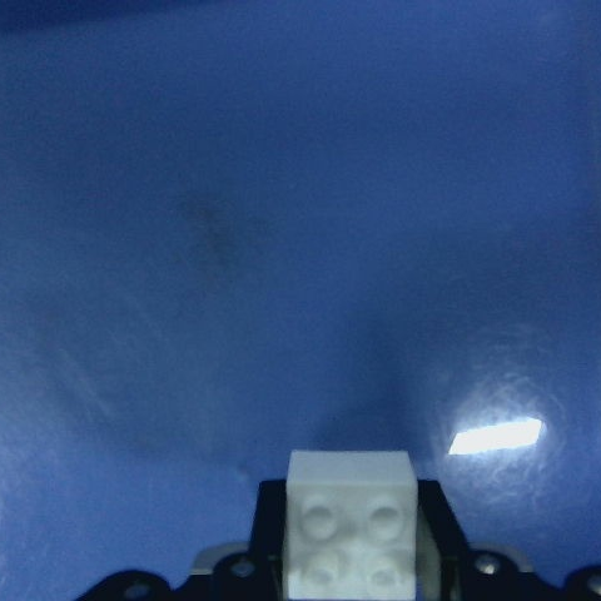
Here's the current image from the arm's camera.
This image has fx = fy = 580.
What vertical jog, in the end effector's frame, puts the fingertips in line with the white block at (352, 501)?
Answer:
Up by 0.5 in
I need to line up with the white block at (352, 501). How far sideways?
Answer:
Left by 0.1 in
